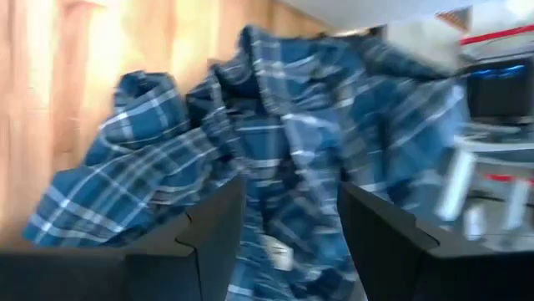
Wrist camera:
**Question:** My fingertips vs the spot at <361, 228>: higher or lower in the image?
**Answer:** higher

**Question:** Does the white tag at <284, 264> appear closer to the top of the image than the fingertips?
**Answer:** no

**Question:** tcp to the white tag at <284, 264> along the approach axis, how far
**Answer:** 3.5 in

